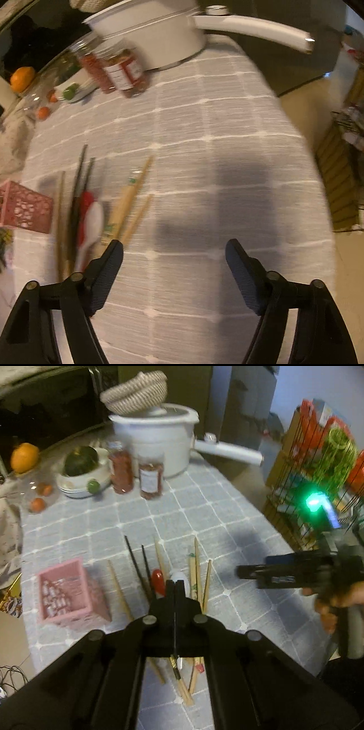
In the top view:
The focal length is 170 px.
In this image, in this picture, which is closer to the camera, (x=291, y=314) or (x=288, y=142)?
(x=291, y=314)

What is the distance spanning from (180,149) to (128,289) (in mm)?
187

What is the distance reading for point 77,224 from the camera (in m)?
0.22

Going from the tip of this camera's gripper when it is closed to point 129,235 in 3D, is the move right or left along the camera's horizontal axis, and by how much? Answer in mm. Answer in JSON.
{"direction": "left", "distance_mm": 59}

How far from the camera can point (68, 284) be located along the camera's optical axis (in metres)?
0.06

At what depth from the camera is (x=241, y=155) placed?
7.82 inches

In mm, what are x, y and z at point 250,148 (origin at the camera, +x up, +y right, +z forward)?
(42, 85, 199)

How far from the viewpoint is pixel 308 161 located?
6.91 inches

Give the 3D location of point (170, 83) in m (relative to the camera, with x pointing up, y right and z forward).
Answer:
(0.181, -0.019, 0.279)

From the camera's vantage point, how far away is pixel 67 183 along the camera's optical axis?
0.25m

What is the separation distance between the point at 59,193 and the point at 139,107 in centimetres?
20.6

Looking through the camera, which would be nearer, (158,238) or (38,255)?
(158,238)

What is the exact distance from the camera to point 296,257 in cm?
13.8

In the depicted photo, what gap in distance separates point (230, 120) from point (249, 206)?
0.393 feet

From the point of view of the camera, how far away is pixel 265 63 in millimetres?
422

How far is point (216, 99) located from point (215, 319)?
287mm

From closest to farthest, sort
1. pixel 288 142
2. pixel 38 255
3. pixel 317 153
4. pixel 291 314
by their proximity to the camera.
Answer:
pixel 291 314, pixel 288 142, pixel 38 255, pixel 317 153

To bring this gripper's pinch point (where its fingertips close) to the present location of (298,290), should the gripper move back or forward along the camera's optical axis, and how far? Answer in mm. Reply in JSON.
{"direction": "back", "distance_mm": 69}

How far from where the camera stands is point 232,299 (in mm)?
140

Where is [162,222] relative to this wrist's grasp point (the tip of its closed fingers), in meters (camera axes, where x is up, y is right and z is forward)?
(0.002, -0.018, 0.065)

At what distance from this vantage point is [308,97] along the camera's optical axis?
572mm

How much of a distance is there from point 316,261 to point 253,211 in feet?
0.32

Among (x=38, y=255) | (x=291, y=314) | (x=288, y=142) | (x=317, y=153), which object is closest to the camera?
(x=291, y=314)

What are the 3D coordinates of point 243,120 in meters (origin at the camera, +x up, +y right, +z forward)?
(0.085, 0.083, 0.216)

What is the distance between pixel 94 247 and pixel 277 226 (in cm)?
22.7

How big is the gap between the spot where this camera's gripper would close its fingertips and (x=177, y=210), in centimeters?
6.9
